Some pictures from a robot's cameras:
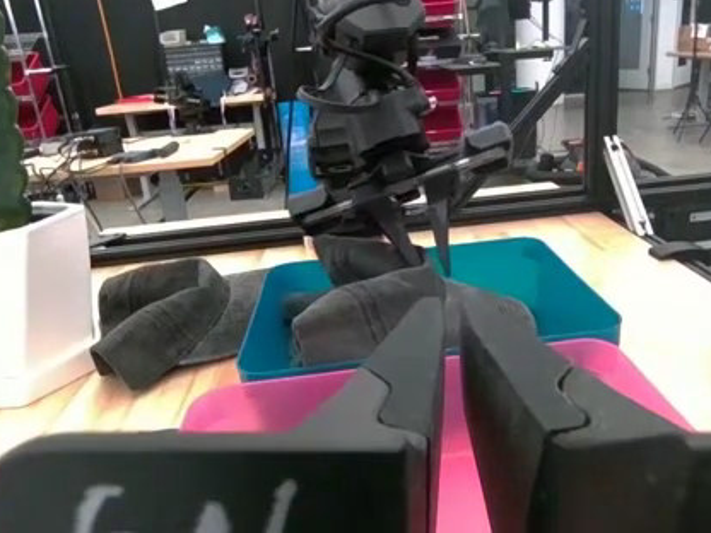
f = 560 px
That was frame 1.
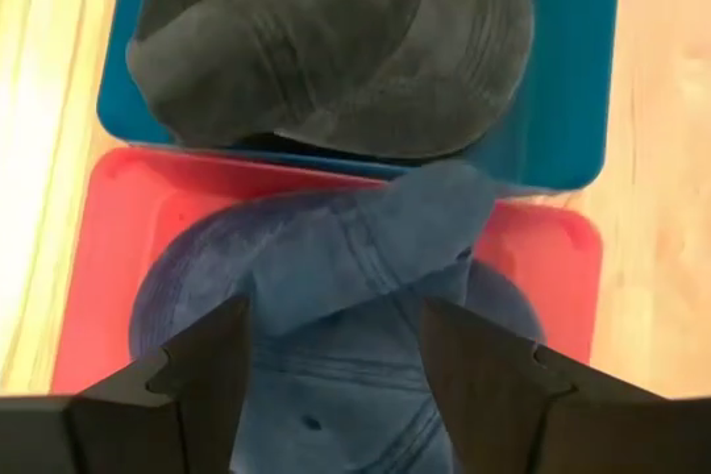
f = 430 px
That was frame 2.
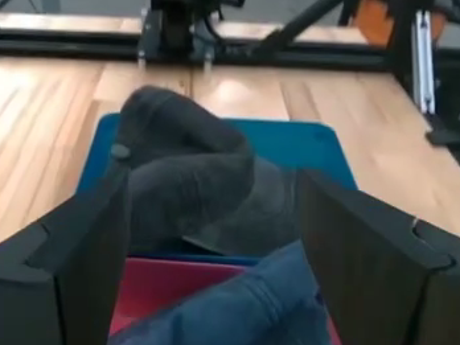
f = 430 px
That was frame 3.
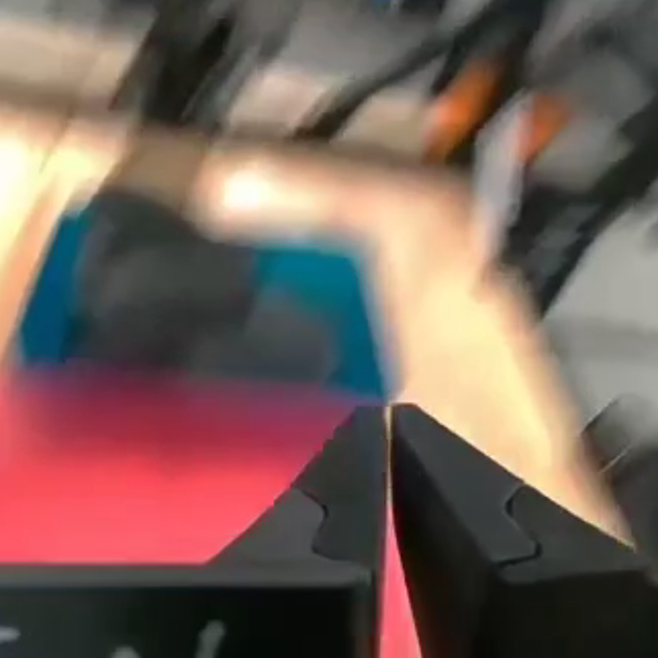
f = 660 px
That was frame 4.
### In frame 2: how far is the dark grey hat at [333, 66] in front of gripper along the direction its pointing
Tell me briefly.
Approx. 11.3 cm.

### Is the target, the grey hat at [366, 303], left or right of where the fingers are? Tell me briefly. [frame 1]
Looks like left.

